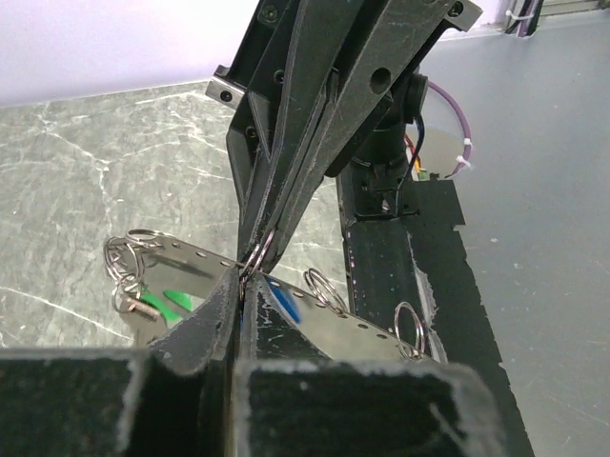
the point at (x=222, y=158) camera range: 549 mm
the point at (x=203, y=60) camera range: 707 mm
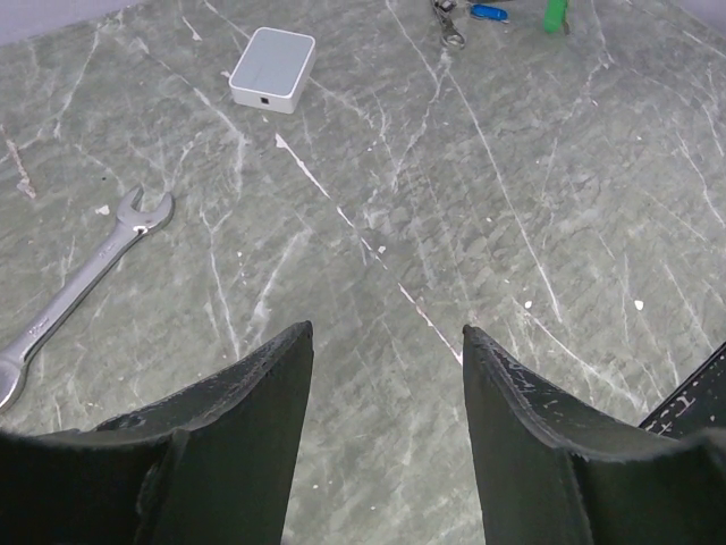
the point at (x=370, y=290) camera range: 436 mm
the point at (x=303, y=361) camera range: 137 mm
